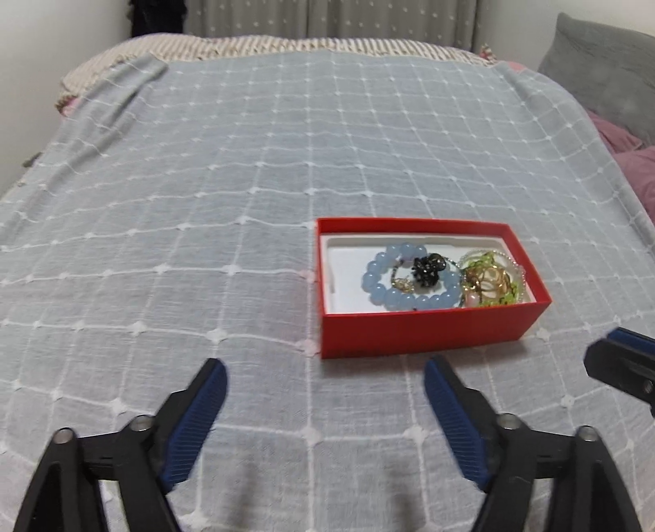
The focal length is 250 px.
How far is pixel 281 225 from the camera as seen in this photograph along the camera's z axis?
314 mm

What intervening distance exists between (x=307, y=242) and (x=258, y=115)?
0.451 meters

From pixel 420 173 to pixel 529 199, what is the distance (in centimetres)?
19.4

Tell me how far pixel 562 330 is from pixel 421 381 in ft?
0.552

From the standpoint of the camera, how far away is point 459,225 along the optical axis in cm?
24.4

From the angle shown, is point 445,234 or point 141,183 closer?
point 445,234

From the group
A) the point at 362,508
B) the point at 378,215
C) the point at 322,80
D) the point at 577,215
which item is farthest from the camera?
the point at 322,80

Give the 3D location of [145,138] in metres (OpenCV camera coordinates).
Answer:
(-0.408, -0.306, 0.526)

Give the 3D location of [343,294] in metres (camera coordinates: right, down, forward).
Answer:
(0.011, 0.014, 0.212)

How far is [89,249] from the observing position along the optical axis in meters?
0.282

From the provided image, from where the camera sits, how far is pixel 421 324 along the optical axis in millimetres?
188

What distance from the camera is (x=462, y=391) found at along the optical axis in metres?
0.086

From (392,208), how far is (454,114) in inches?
17.51

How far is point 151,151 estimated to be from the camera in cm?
47.0

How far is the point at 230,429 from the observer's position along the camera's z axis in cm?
17.1

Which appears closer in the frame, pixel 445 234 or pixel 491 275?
pixel 491 275

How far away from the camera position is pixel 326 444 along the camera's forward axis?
0.554 feet
